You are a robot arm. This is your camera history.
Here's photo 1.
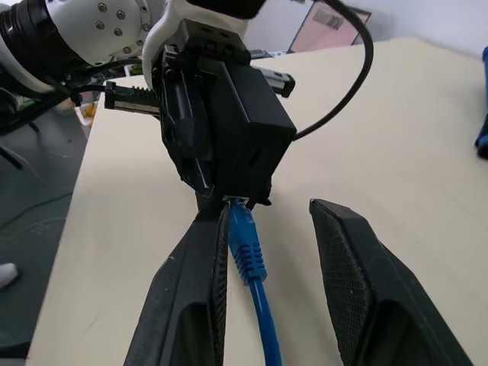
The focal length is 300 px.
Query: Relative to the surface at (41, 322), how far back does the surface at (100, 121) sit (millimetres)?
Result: 246 millimeters
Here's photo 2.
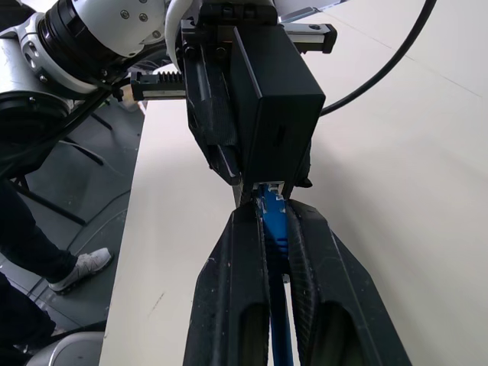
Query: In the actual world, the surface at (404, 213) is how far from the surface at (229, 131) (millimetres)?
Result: 189 millimeters
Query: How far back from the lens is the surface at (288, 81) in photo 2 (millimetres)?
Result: 84 millimeters
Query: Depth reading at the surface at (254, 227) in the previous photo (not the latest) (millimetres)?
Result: 118 millimeters
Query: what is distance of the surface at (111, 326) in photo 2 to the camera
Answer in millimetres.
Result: 236 millimeters
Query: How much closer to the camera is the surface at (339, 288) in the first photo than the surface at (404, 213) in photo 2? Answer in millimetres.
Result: 158 millimeters
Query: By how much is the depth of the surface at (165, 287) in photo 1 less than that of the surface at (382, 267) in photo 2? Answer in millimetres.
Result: 145 millimeters
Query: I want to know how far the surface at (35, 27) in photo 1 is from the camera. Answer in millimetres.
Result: 204 millimeters
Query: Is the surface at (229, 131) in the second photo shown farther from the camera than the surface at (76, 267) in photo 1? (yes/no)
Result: no
